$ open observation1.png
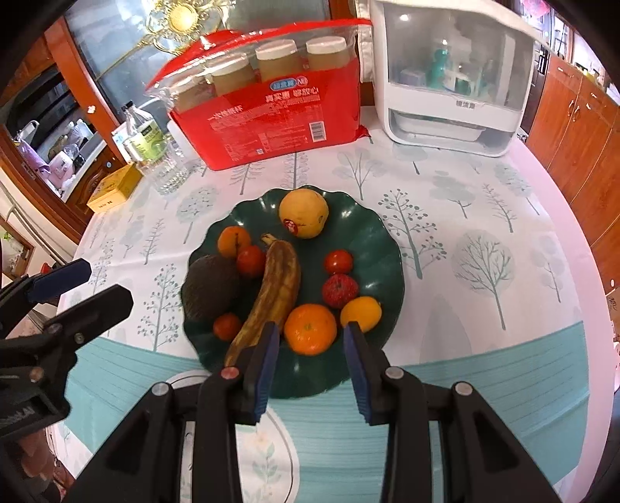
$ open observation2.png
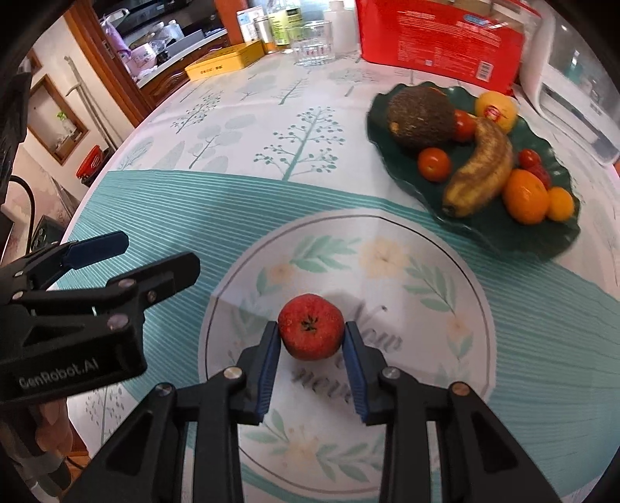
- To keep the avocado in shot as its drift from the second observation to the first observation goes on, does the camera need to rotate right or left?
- left
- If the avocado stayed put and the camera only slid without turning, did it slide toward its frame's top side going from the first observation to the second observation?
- no
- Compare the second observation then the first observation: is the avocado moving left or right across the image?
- left
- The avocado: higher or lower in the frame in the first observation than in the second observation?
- lower
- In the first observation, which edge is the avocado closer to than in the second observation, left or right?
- left
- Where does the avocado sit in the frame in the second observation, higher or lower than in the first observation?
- higher
